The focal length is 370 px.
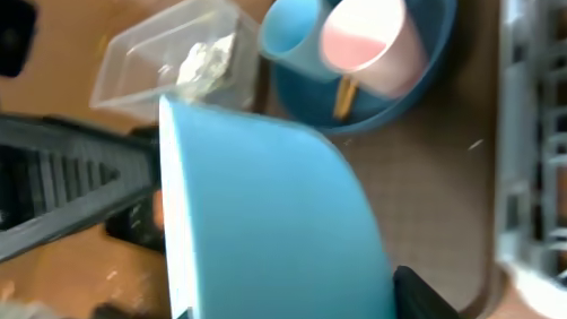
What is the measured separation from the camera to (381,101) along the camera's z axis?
36.3 cm

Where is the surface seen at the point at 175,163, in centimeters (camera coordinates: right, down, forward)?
(-2.3, 0.1, 8.0)

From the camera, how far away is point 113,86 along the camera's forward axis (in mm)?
661

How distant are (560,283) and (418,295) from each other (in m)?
0.21

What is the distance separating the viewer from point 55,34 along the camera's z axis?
92.9 cm

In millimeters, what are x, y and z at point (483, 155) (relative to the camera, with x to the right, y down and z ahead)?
(163, -3, 286)

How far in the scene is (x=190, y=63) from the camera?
520 mm

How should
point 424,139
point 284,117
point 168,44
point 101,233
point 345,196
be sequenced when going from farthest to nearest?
1. point 101,233
2. point 168,44
3. point 284,117
4. point 424,139
5. point 345,196

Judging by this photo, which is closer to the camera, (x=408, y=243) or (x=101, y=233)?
(x=408, y=243)

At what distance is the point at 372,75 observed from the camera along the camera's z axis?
0.30 metres

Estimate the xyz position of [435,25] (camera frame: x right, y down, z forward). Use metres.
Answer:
(0.146, -0.128, 0.341)

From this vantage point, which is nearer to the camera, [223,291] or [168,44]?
[223,291]

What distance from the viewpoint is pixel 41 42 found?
0.91 meters

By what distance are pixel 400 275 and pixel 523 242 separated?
14.5cm

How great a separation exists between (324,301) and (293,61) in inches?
12.50

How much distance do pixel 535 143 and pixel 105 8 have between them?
1.07m

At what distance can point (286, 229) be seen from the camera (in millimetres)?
76

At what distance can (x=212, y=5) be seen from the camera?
19.11 inches

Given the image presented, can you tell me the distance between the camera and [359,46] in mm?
334

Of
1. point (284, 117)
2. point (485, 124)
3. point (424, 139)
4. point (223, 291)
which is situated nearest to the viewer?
point (223, 291)

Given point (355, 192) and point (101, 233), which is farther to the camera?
point (101, 233)

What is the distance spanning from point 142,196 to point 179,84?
346 millimetres

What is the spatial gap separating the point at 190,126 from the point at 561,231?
0.26 m
